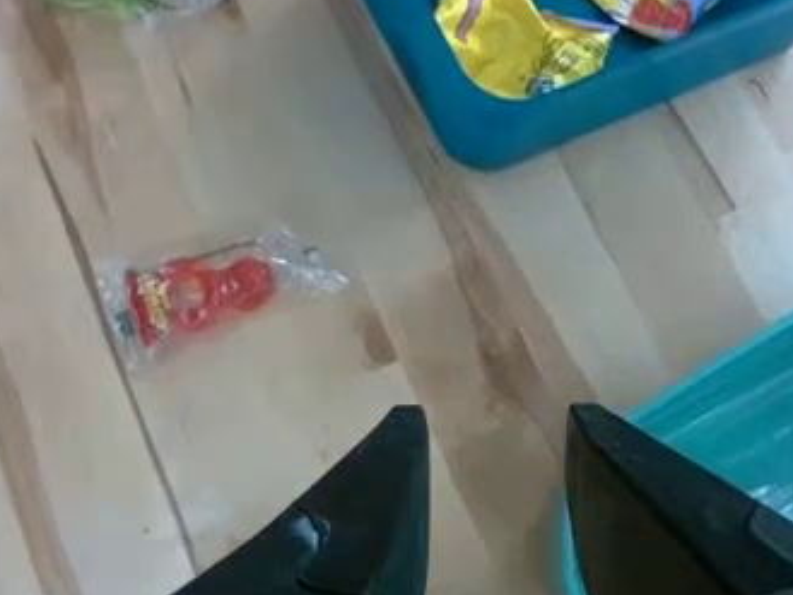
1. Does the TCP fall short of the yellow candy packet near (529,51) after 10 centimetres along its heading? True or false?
true
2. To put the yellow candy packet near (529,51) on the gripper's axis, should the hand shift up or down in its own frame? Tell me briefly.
It's up.
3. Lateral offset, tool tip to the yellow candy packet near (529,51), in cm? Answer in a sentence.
Taken left-right from the claw, the yellow candy packet near (529,51) is located 2.1 centimetres right.
